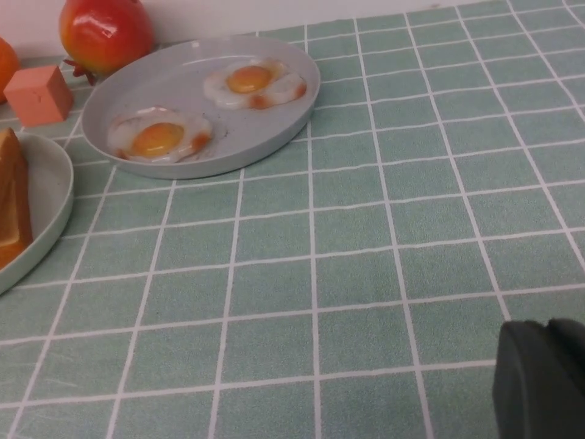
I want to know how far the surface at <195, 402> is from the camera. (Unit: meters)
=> It's roughly 0.264 m from the lens.
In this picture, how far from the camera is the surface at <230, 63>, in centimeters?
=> It's about 50.5 cm away.
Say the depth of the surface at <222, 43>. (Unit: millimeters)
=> 513 mm.
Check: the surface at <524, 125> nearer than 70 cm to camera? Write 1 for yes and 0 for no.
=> 1
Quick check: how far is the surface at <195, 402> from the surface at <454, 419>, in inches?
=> It comes to 4.7 in.
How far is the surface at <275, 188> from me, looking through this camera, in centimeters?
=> Estimated at 37.3 cm.
